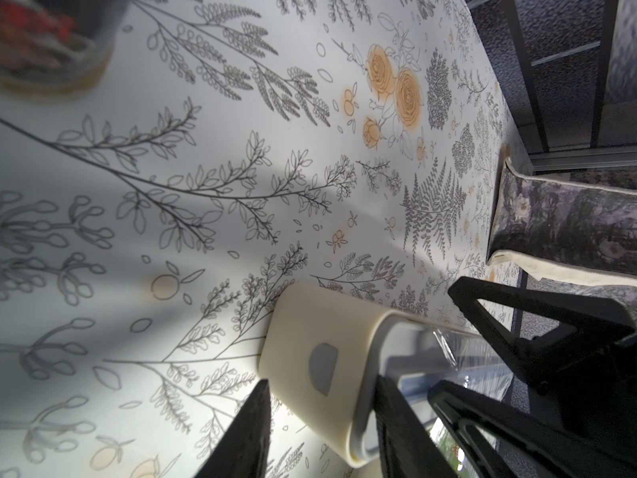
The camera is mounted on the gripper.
As far as I can tell, pixel (469,180) is 33.0 cm from the camera.
From the lens, pixel (110,89) is about 8.1 cm away.
The depth at the wrap box at (315,332) is 11.2 cm.
A string stretched from pixel (110,89) to the wrap box at (315,332) would measure 10.5 cm.
The z-distance from the camera to pixel (62,374) is 8.1 cm.
Along the camera's viewing axis, pixel (360,371) is 9.5 cm out.
